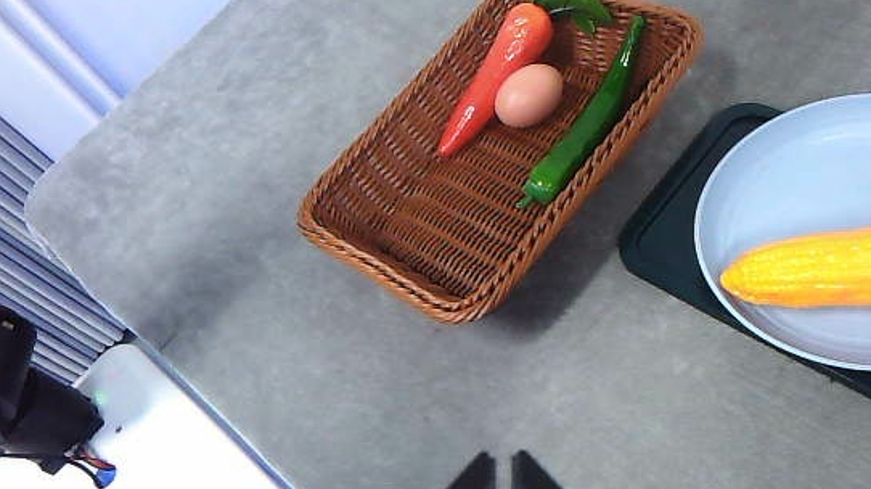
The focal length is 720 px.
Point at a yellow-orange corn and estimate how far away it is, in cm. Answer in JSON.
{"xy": [857, 266], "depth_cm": 40.3}
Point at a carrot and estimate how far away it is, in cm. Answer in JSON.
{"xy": [495, 57], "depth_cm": 56.5}
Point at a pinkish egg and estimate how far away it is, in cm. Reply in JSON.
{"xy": [531, 95], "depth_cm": 55.0}
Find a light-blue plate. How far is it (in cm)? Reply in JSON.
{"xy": [809, 172], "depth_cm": 48.3}
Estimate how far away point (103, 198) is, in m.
0.72
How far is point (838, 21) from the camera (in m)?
0.55
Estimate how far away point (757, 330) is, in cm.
42.7
